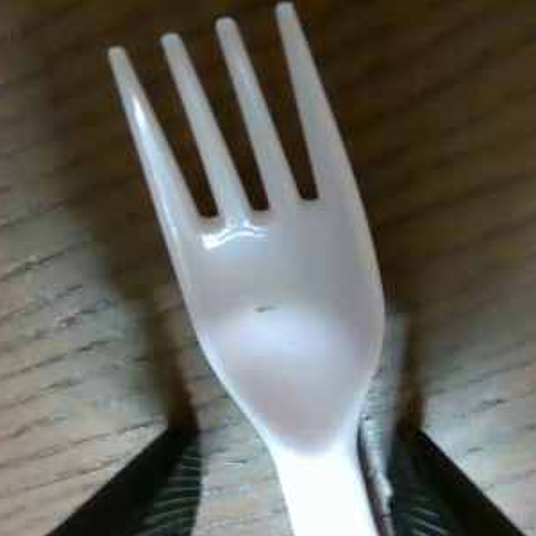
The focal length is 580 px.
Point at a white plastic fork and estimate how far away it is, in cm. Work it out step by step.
Position in the image: (279, 274)
Opposite edges: (195, 332), (378, 275)
Apparent size = sqrt((378 - 195)^2 + (332 - 275)^2) = 192 px
True size: about 2.6 cm
Distance = focal length * true size / apparent size = 580 * 2.6 / 192 = 7.9 cm
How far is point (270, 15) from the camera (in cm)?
6.2
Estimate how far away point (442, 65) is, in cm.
6.5
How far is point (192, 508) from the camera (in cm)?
9.9
